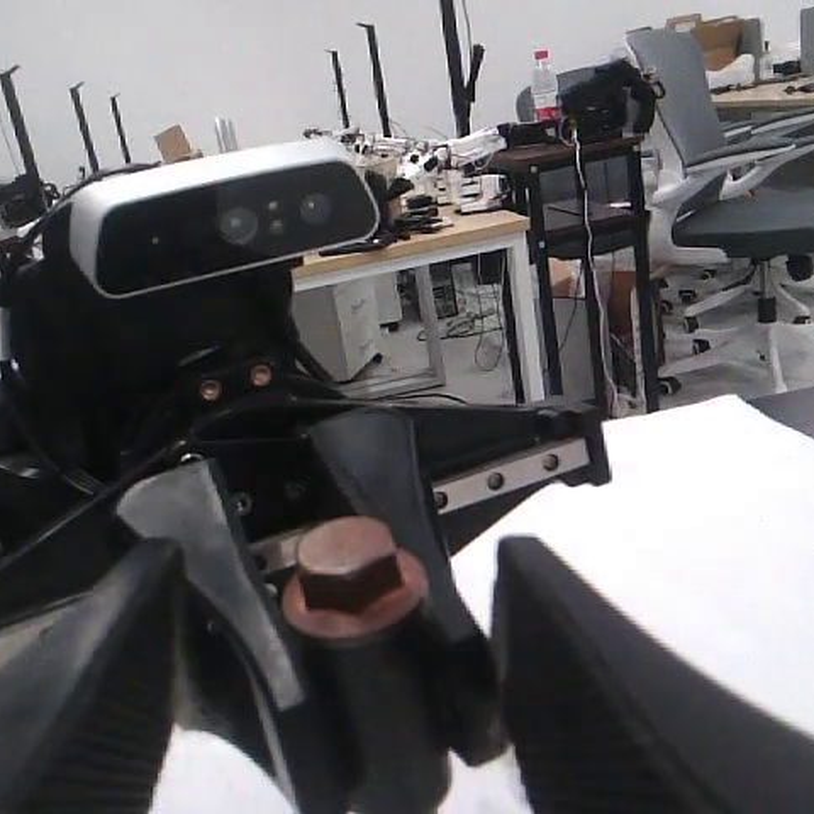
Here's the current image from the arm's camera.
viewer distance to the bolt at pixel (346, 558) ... 12.0 cm
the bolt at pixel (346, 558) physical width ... 1.5 cm
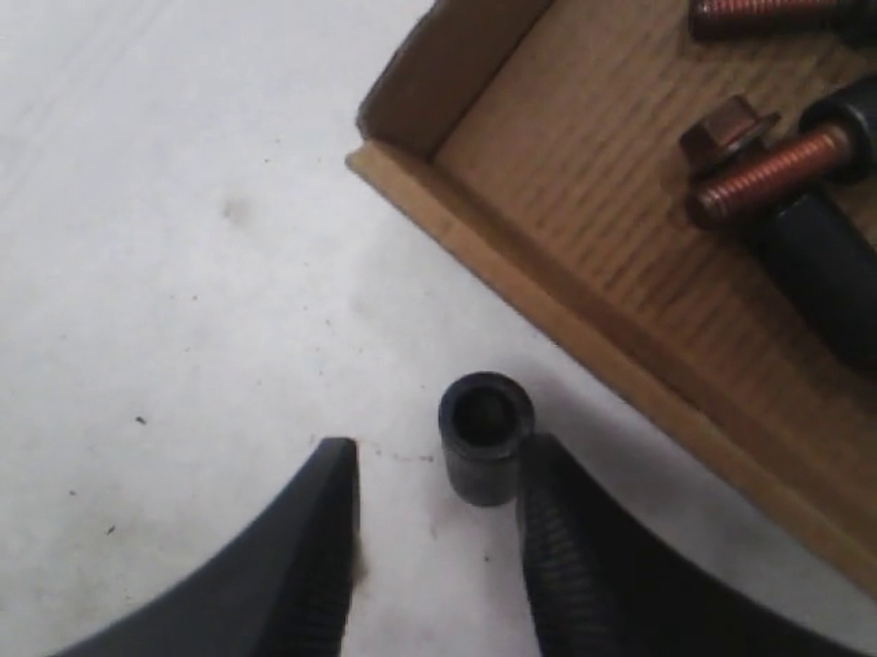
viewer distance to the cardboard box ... 15.3 cm
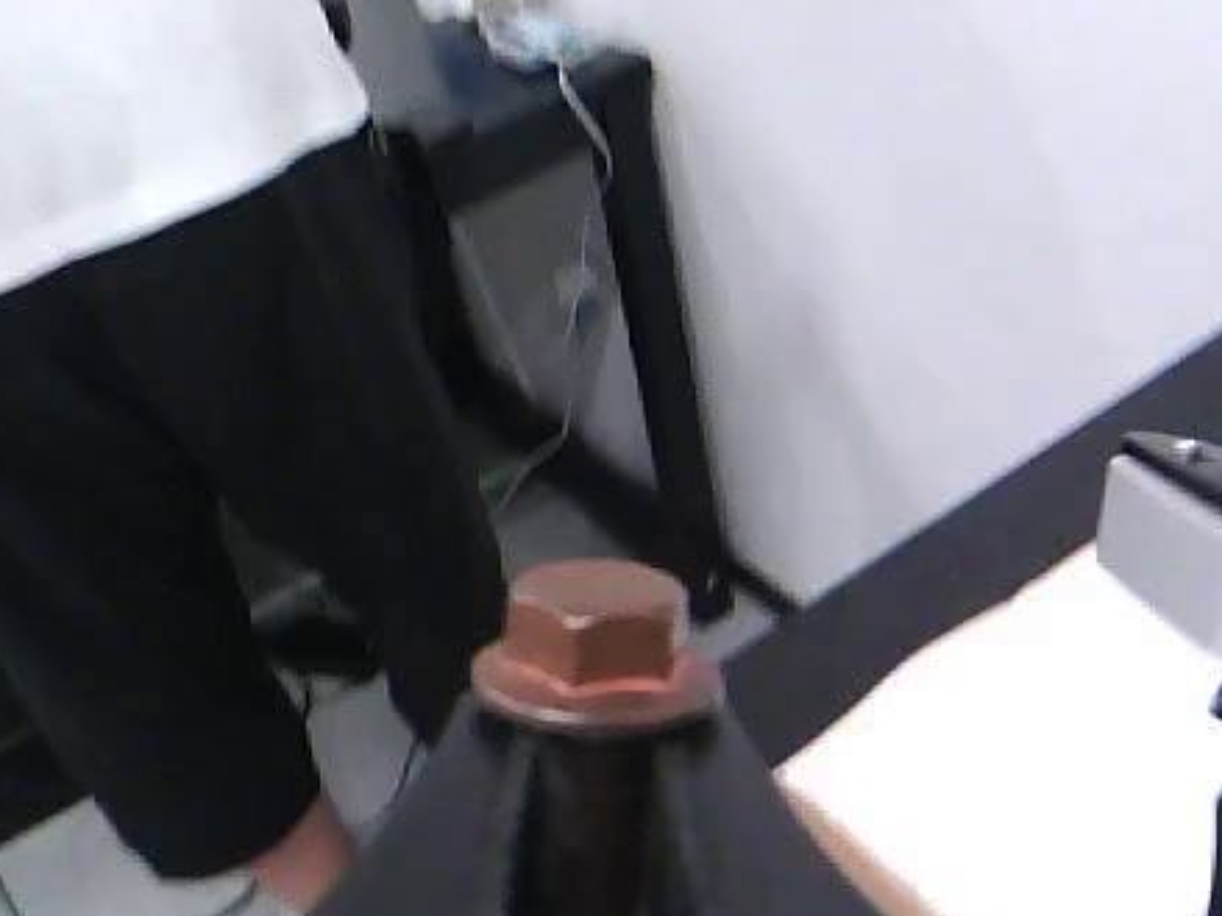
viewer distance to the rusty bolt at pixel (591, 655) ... 10.4 cm
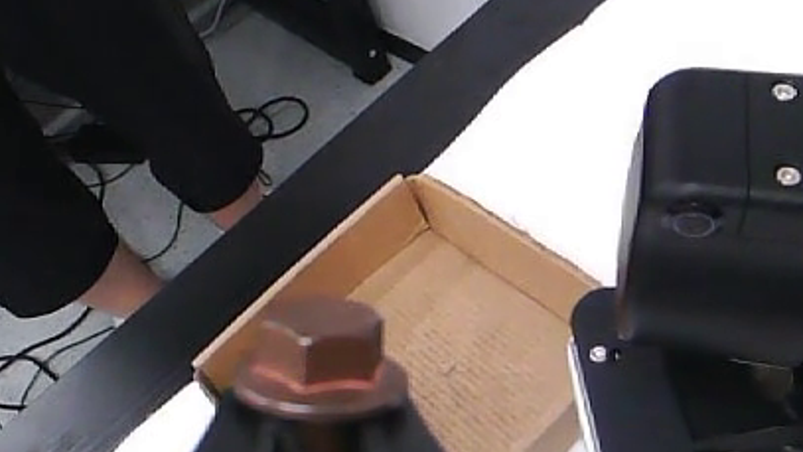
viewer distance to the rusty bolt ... 10.3 cm
